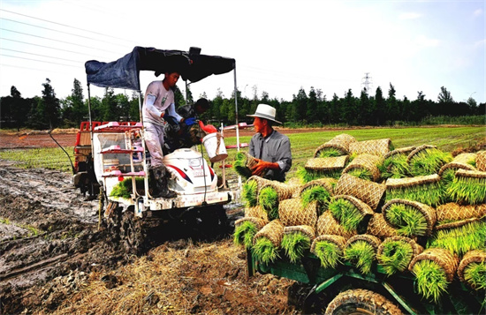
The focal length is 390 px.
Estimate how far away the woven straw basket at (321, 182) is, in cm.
371.2
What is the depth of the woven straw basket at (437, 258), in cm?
278.3
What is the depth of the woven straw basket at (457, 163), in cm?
315.2
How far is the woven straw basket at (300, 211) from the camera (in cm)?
378.5
